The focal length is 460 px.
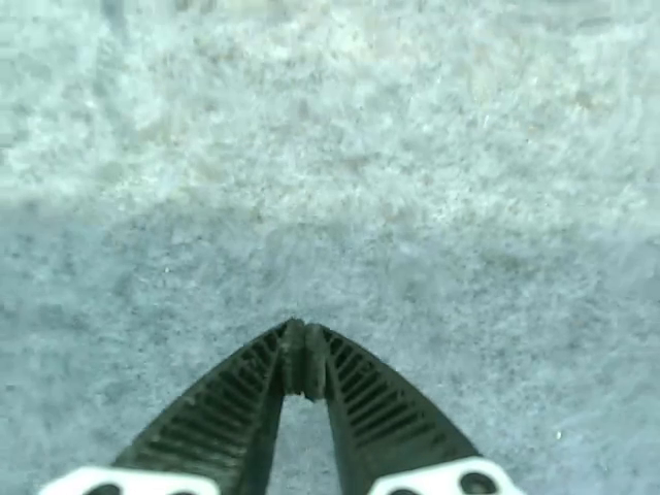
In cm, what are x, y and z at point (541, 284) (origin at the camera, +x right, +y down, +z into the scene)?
(5.9, 1.1, 13.9)

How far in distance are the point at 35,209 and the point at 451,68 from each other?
0.127m

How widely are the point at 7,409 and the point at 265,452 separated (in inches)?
3.95

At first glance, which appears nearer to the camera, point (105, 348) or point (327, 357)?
point (327, 357)

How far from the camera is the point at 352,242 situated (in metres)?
0.138

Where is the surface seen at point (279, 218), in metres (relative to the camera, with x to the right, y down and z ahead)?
(-0.019, -0.009, 0.137)

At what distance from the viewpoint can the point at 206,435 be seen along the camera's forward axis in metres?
0.085

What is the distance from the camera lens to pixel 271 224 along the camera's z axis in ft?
0.451

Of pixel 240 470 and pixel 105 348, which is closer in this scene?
pixel 240 470

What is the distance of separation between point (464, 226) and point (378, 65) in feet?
0.173

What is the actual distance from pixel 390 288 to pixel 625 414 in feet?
0.272

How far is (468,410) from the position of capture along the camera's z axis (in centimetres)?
14.4

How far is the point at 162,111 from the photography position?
13.4 centimetres

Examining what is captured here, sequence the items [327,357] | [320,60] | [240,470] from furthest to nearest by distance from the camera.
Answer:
1. [320,60]
2. [327,357]
3. [240,470]

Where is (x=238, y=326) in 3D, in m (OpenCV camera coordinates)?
(-0.032, 0.024, 0.141)

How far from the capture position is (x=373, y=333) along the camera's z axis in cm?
14.1

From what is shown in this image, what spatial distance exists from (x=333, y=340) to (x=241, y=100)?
0.240 feet

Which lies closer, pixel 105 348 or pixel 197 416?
pixel 197 416

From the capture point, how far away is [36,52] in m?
0.132

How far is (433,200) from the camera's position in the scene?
0.137m

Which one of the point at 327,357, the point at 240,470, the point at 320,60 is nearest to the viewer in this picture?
the point at 240,470

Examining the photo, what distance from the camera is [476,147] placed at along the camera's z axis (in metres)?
0.135
